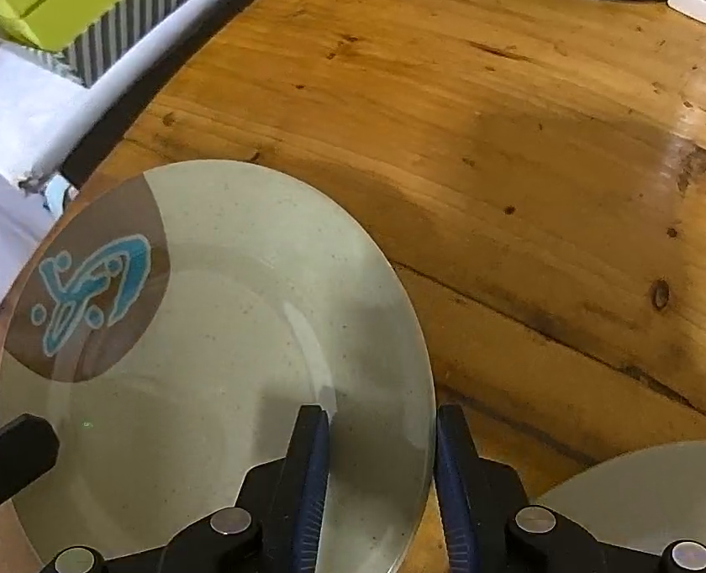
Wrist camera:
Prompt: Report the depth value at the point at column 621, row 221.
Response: The depth is 6.7in.

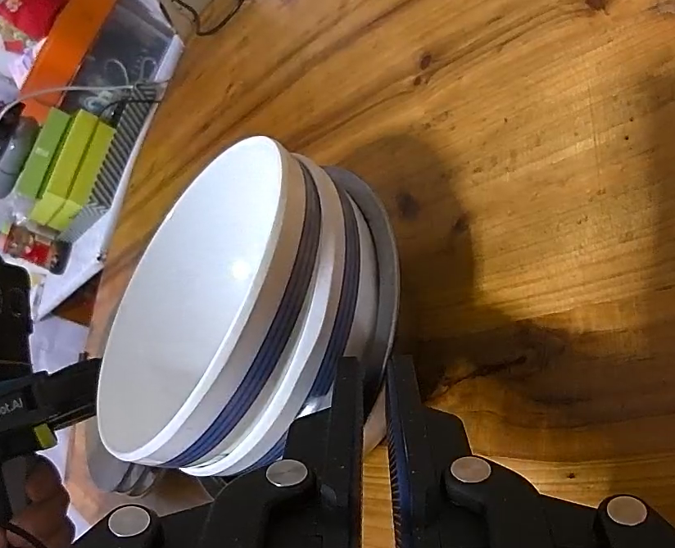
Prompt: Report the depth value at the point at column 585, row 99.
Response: The depth is 5.9in.

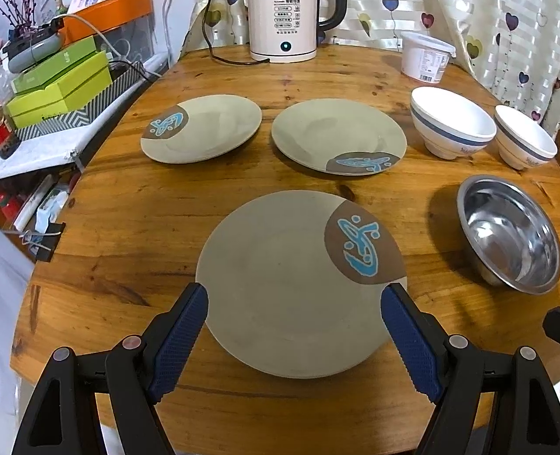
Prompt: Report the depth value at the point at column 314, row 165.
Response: The depth is 9.6in.

